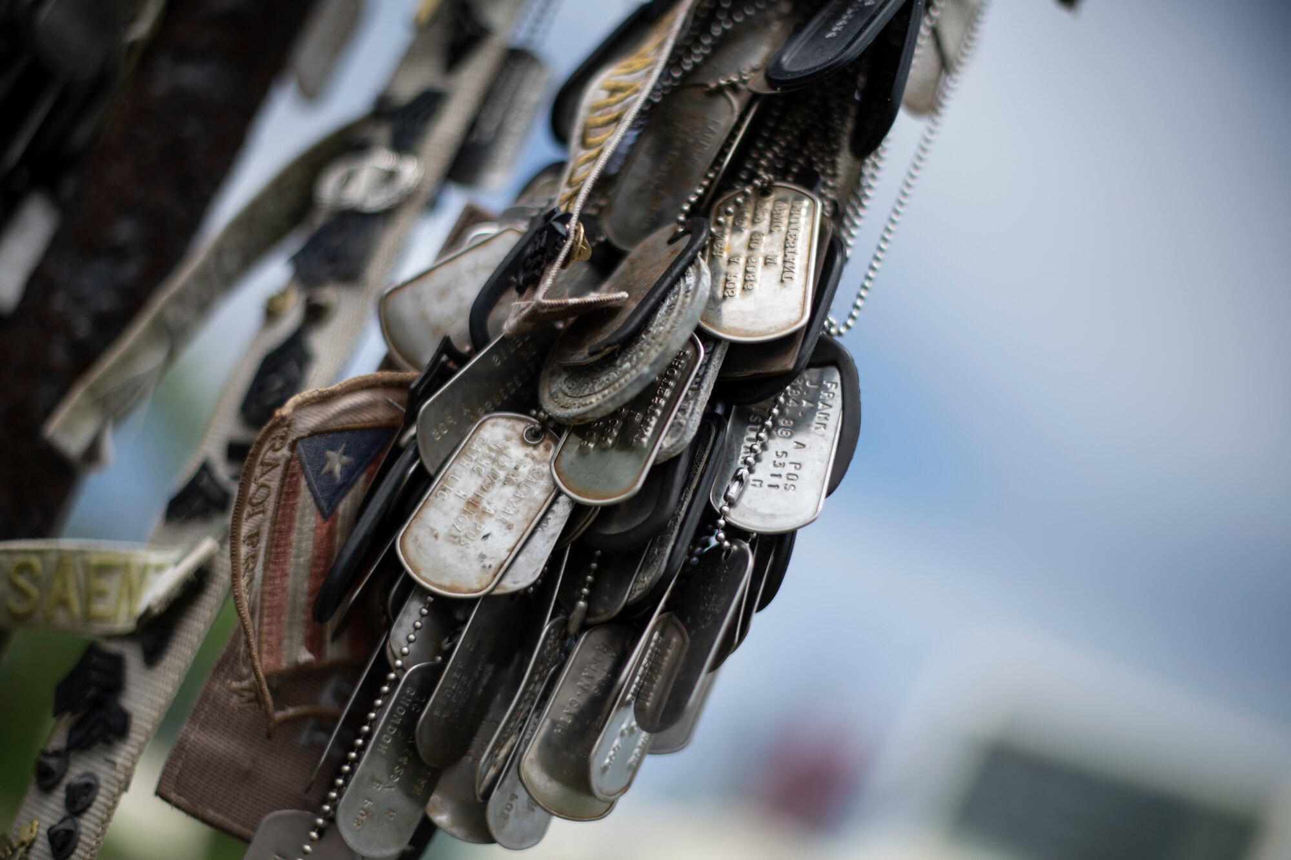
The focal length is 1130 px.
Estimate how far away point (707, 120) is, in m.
0.312
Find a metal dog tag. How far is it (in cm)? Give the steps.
Location: (390, 773)
Endpoints: (366, 856), (423, 662)
Size in pixels = sqrt((423 - 366)^2 + (856 - 662)^2) = 202 px
Real size ≈ 5.0 cm
Depth = focal length * real size / size in pixels = 1130 * 5.0 / 202 = 28.0 cm
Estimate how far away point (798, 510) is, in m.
0.278
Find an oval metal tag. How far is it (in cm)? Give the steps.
Location: (480, 508)
Endpoints: (427, 588), (536, 421)
Size in pixels = sqrt((536 - 427)^2 + (588 - 421)^2) = 199 px
Real size ≈ 4.8 cm
Depth = focal length * real size / size in pixels = 1130 * 4.8 / 199 = 27.3 cm
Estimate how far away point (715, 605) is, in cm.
27.8
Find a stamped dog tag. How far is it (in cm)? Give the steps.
Location: (621, 717)
Endpoints: (600, 797), (670, 613)
Size in pixels = sqrt((670 - 600)^2 + (797 - 613)^2) = 197 px
Real size ≈ 4.8 cm
Depth = focal length * real size / size in pixels = 1130 * 4.8 / 197 = 27.5 cm
